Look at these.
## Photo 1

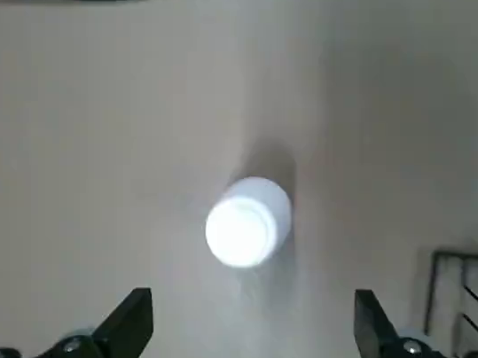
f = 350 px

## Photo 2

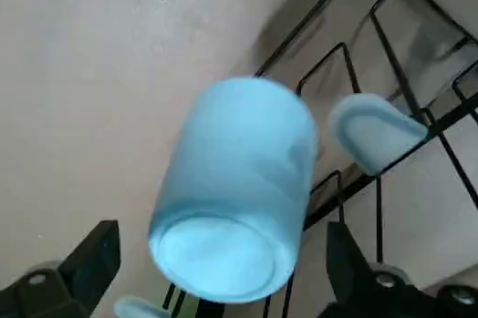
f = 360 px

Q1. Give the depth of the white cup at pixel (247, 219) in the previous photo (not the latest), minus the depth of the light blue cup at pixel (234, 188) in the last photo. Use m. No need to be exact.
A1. 0.13

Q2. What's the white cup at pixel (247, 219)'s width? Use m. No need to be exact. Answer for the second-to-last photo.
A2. 0.06

